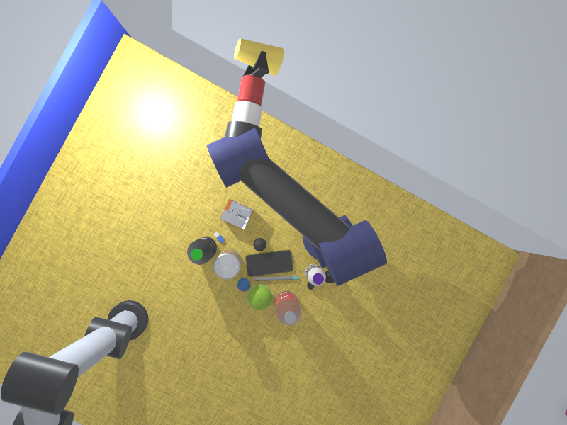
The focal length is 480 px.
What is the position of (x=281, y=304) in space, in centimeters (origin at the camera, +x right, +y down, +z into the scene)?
(-0.5, 25.1, 130.1)

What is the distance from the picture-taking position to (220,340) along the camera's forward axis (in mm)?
1438

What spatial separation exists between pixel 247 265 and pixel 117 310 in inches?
15.80

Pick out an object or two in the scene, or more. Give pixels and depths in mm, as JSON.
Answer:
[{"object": "phone", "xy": [269, 263], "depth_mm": 1431}, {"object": "can", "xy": [227, 264], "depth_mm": 1325}, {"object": "ball", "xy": [259, 244], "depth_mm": 1397}, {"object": "bottle", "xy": [202, 250], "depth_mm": 1262}]

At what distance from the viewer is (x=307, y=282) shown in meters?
1.443

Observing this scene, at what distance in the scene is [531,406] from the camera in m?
2.217

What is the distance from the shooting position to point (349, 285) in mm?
1451

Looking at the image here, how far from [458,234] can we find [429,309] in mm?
247

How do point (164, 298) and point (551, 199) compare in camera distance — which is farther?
point (551, 199)

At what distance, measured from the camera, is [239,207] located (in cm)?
137.1

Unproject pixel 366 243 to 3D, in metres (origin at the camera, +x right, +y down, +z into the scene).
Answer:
(0.172, 0.064, 0.979)

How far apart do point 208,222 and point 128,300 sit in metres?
0.330

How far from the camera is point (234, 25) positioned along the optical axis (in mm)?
2127

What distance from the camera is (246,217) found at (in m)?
1.373

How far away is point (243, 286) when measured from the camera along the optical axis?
1398 mm

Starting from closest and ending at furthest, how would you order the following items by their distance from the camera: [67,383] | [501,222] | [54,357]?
[67,383], [54,357], [501,222]

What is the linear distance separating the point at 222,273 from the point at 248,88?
52.4 cm

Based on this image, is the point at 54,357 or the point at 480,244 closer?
the point at 54,357
